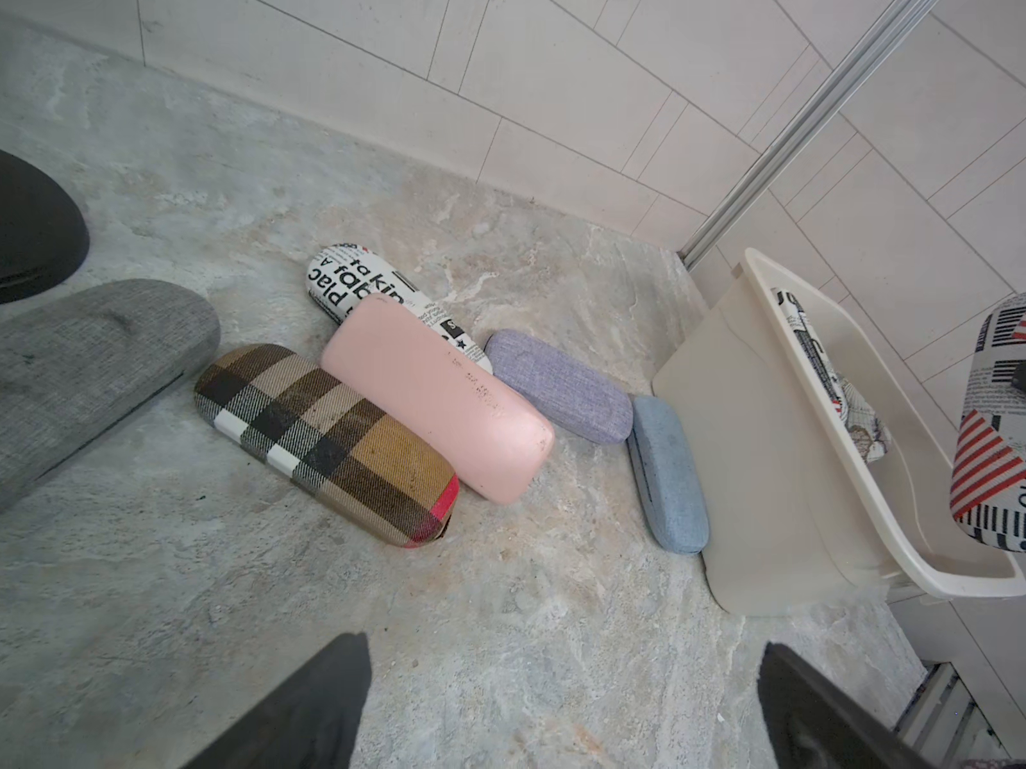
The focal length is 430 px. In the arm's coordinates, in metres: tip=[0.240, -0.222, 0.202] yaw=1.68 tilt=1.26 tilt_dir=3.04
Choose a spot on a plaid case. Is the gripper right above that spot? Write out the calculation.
Plaid case: at (324, 441)
Going straight down, the gripper lands at: (366, 743)
Error right in the image ≈ -0.070 m
Error up in the image ≈ 0.126 m
Image right, in the arm's axes = (cos(yaw), sin(yaw)) = (cos(1.68), sin(1.68)) = (-0.109, 0.994)
Image up, in the arm's axes = (-sin(yaw), cos(yaw)) = (-0.994, -0.109)
Move = error right × image right + error up × image up = -0.070 × (-0.109, 0.994) + 0.126 × (-0.994, -0.109) = (-0.118, -0.083) m
Target = tip + move = (0.240, -0.222) + (-0.118, -0.083) = (0.122, -0.305) m
Distance to move = √((-0.118)² + (-0.083)²) = 0.144 m
Lined up (within 0.02 m)? 0.144 ≥ 0.02, so no
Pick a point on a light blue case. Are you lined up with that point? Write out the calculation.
Light blue case: at (667, 471)
Going straight down, the gripper lands at: (366, 743)
Error right in the image ≈ 0.205 m
Error up in the image ≈ 0.199 m
Image right, in the arm's axes = (cos(yaw), sin(yaw)) = (cos(1.68), sin(1.68)) = (-0.109, 0.994)
Image up, in the arm's axes = (-sin(yaw), cos(yaw)) = (-0.994, -0.109)
Move = error right × image right + error up × image up = 0.205 × (-0.109, 0.994) + 0.199 × (-0.994, -0.109) = (-0.220, 0.182) m
Target = tip + move = (0.240, -0.222) + (-0.220, 0.182) = (0.020, -0.040) m
Distance to move = √((-0.220)² + 0.182²) = 0.286 m
Lined up (within 0.02 m)? 0.286 ≥ 0.02, so no
